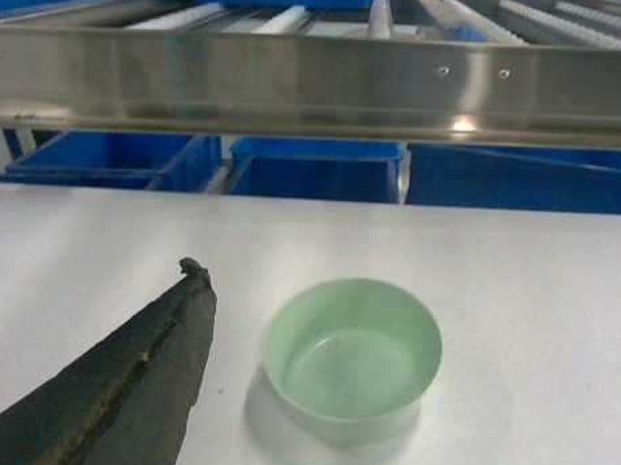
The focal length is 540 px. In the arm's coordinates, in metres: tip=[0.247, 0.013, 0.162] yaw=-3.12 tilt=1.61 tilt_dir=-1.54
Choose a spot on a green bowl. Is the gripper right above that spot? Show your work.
Green bowl: at (354, 357)
Where the gripper would land: below the picture
Offset right in the picture ≈ -0.032 m
Offset up in the picture ≈ 0.208 m
Picture right, in the arm's axes = (cos(yaw), sin(yaw)) = (cos(-3.12), sin(-3.12)) = (-1.000, -0.022)
Picture up, in the arm's axes = (-sin(yaw), cos(yaw)) = (0.022, -1.000)
Move = offset right * picture right + offset up * picture up = -0.032 * (-1.000, -0.022) + 0.208 * (0.022, -1.000) = (0.037, -0.207) m
New position = tip + move = (0.247, 0.013) + (0.037, -0.207) = (0.284, -0.194) m
Distance to move = sqrt(0.037^2 + (-0.207)^2) = 0.210 m
Lined up (within 0.02 m)? 0.210 >= 0.02, so no
